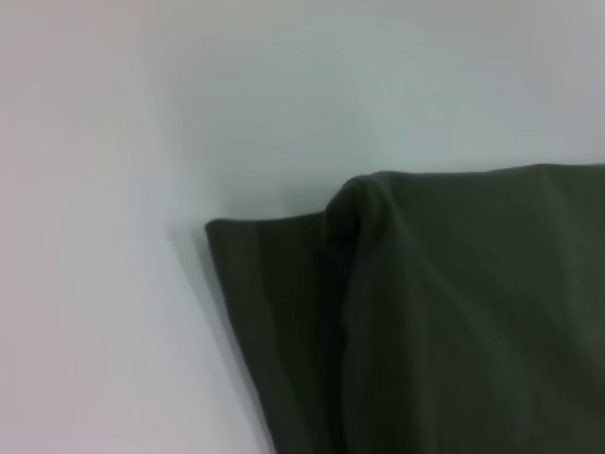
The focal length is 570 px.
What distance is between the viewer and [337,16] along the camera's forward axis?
0.34 meters

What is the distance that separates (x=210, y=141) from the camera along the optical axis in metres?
0.25

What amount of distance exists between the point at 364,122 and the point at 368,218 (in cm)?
9.5

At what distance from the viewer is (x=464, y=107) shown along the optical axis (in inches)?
13.37

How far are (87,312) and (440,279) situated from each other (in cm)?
13.1

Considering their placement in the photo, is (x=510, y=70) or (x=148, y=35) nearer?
(x=148, y=35)

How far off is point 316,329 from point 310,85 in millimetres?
137

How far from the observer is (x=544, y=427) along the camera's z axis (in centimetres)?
22.4

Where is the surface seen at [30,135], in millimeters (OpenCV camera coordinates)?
(-101, -36, 222)

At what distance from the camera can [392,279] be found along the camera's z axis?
20.8cm

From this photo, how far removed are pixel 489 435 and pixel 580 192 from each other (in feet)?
0.52

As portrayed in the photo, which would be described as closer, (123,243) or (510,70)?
(123,243)

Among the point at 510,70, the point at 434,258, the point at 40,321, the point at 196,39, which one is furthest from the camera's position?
the point at 510,70

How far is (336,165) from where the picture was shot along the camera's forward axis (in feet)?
0.91

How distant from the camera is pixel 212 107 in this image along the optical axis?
26.4 centimetres

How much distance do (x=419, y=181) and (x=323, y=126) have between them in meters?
0.06

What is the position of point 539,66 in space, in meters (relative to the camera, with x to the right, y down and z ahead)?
(0.166, -0.112, 0.397)

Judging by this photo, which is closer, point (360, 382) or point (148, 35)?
point (360, 382)

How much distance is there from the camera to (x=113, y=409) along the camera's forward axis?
0.18 meters

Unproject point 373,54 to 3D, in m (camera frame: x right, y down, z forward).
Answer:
(0.044, -0.101, 0.331)

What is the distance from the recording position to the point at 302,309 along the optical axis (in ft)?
0.73

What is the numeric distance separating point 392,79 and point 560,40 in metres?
0.18

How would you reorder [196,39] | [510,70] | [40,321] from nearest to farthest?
[40,321]
[196,39]
[510,70]
